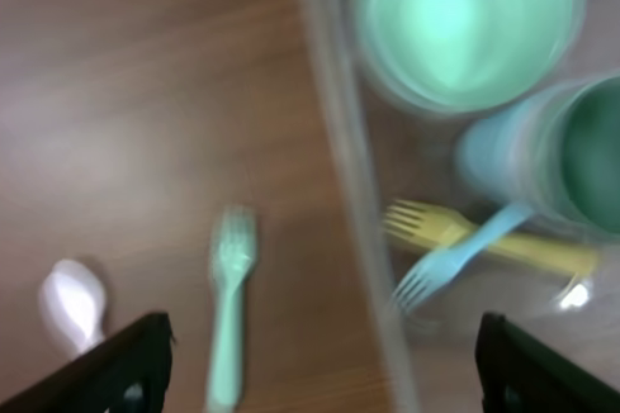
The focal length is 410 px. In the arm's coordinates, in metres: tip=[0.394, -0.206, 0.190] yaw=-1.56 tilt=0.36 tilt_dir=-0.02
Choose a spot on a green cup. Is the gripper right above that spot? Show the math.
Green cup: at (468, 20)
Where the gripper would land: (321, 206)
Error right in the image ≈ 0.091 m
Error up in the image ≈ 0.123 m
Image right, in the arm's axes = (cos(yaw), sin(yaw)) = (cos(-1.56), sin(-1.56)) = (0.011, -1.000)
Image up, in the arm's axes = (-sin(yaw), cos(yaw)) = (1.000, 0.011)
Move = error right × image right + error up × image up = 0.091 × (0.011, -1.000) + 0.123 × (1.000, 0.011) = (0.124, -0.090) m
New position = tip + move = (0.394, -0.206) + (0.124, -0.090) = (0.518, -0.296) m
Distance to move = √(0.124² + (-0.090)²) = 0.153 m
Lined up (within 0.02 m)? 0.153 ≥ 0.02, so no
